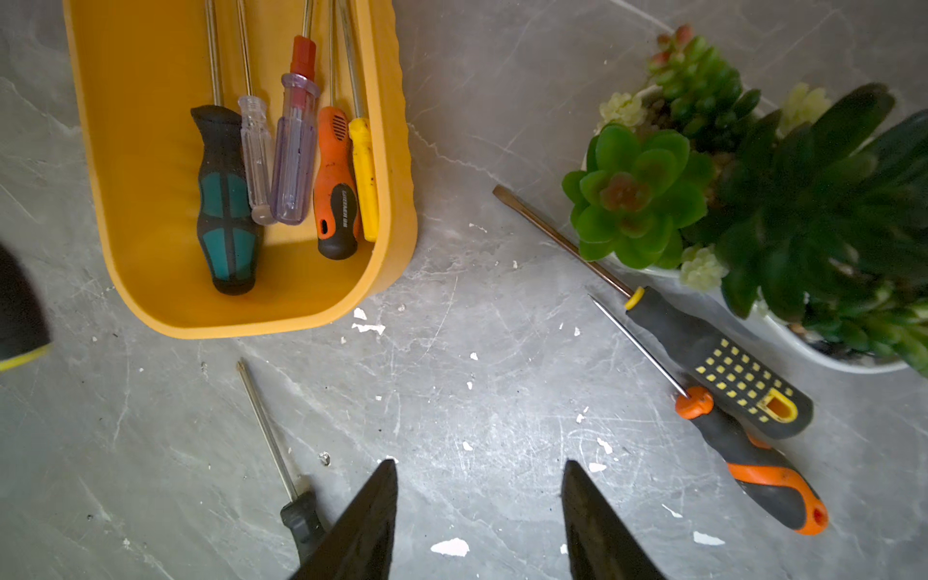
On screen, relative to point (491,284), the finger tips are lower.
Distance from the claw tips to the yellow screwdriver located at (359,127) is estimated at 0.190 m.
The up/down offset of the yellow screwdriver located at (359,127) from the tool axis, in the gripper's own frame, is 0.082 m up.
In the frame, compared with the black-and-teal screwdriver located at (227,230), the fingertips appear lower.
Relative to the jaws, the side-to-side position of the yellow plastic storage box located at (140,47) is 0.201 m to the left.
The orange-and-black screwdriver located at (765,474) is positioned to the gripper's right.
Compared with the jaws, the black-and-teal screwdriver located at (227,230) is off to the left.
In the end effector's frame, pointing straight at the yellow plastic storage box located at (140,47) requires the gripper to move up.
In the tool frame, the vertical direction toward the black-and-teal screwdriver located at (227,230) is up.
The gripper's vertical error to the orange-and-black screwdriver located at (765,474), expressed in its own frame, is 0.062 m down.
